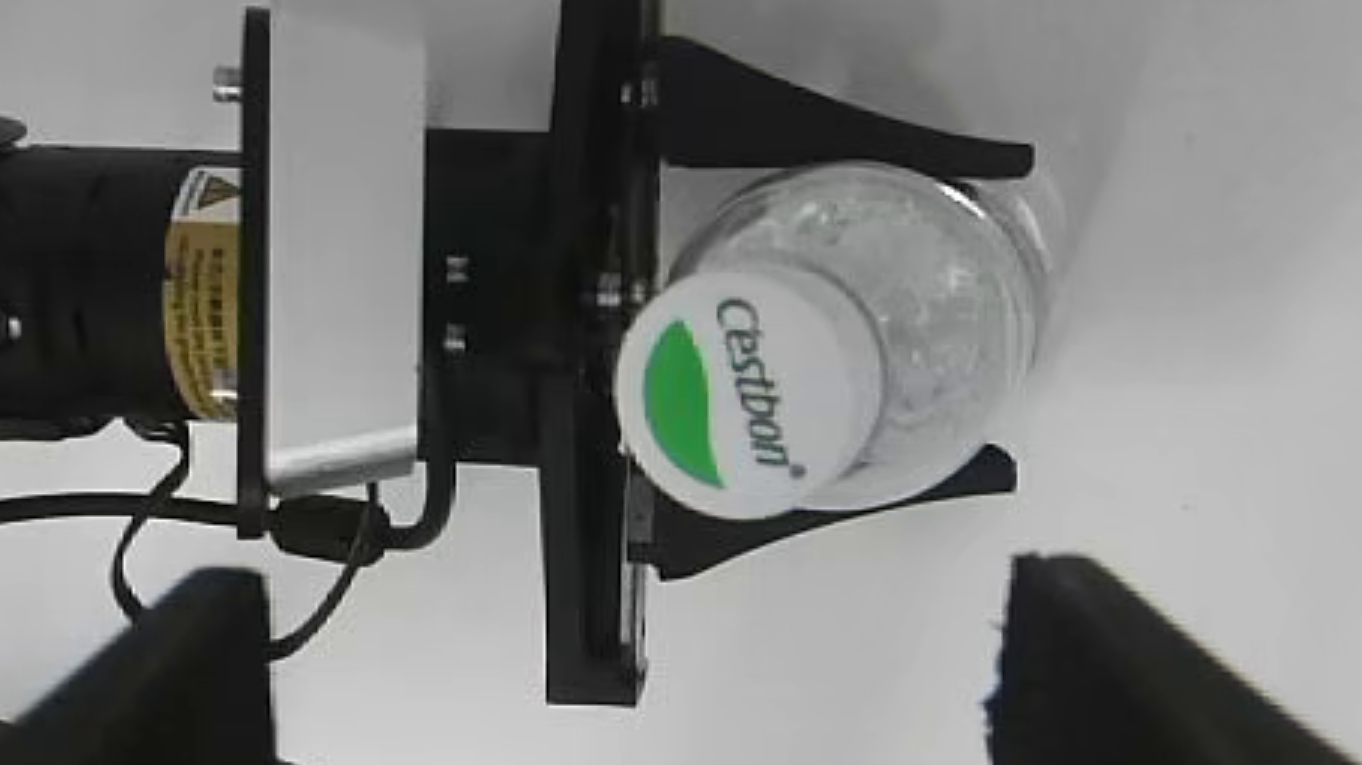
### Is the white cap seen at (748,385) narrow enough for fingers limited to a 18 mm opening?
No.

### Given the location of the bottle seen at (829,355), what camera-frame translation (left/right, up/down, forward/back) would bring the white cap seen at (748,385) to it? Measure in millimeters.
Right: 9 mm, up: 4 mm and back: 2 mm.

